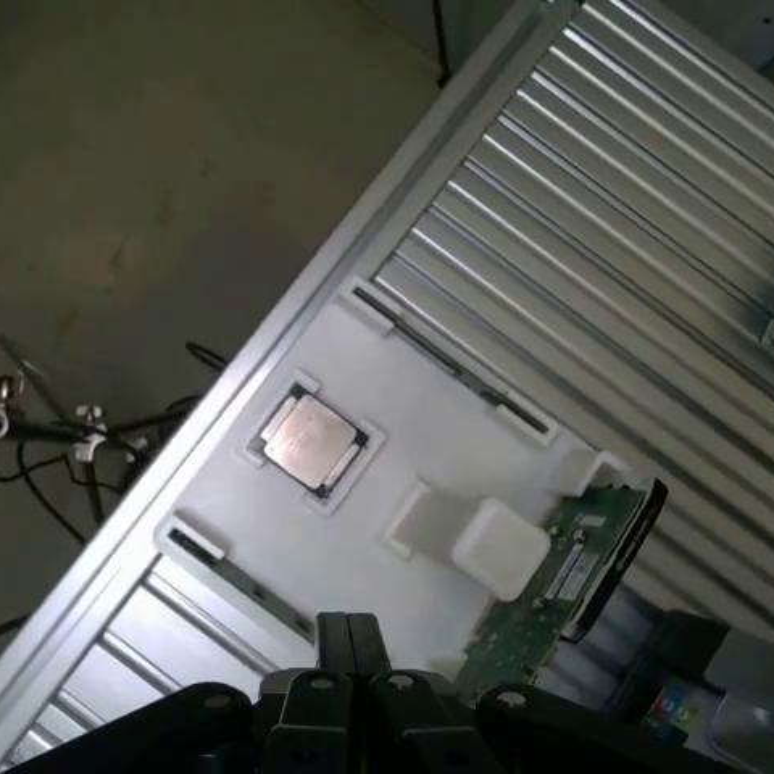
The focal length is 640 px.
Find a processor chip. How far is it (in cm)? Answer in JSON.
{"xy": [310, 442], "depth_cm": 35.1}
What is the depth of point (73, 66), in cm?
131.0
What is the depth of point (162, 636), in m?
0.354
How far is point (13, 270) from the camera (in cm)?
124.5
